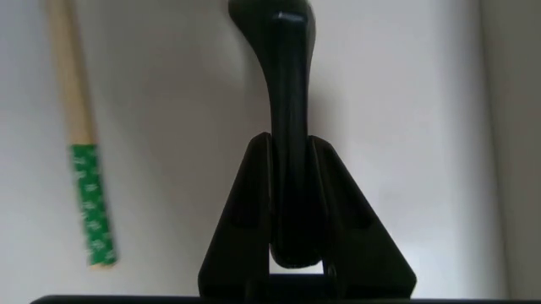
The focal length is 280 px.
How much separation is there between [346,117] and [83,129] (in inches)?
6.34

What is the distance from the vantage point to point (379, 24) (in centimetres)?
16.5

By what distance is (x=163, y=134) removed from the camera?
0.172 meters

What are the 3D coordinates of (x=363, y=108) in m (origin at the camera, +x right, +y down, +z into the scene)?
(0.058, -0.027, 0.170)

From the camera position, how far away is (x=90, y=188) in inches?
6.53

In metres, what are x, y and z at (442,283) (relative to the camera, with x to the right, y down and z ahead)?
(0.118, 0.089, 0.184)

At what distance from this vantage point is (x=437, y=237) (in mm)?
180

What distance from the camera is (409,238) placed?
0.589 ft

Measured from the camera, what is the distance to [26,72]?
15.9cm

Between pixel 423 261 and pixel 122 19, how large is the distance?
245 millimetres

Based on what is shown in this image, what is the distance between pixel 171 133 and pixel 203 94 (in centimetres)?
3.2

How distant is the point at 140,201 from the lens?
17.5 centimetres

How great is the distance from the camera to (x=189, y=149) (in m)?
0.173

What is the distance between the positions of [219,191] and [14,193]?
127 mm
